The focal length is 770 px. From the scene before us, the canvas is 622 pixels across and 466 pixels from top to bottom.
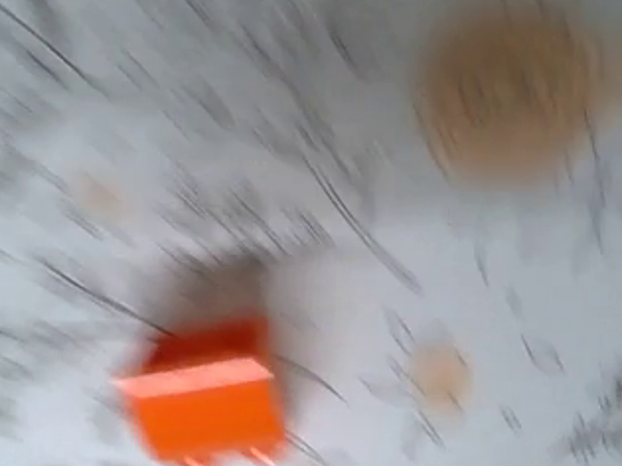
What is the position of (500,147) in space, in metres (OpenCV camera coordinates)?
(0.041, -0.019, 0.181)

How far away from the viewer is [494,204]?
183 millimetres

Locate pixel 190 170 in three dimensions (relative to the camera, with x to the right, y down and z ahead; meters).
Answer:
(-0.028, -0.014, 0.181)

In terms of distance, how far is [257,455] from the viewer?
193 millimetres

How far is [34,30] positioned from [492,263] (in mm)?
118

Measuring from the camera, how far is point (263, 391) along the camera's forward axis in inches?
6.67

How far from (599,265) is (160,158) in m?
0.104

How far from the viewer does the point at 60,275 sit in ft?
0.607

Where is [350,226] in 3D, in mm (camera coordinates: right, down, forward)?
(9, -1, 184)

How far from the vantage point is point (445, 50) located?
177mm

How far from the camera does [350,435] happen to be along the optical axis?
0.631 feet

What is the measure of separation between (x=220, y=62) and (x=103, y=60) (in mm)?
27

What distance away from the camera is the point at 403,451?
193 mm

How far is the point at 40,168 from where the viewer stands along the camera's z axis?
181 millimetres

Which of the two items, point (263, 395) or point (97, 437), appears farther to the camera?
point (97, 437)

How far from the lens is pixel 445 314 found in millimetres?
187

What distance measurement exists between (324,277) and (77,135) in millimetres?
67

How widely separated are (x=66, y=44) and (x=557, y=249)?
4.80 inches

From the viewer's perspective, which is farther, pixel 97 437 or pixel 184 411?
pixel 97 437

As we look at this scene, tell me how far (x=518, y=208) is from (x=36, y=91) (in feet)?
0.374
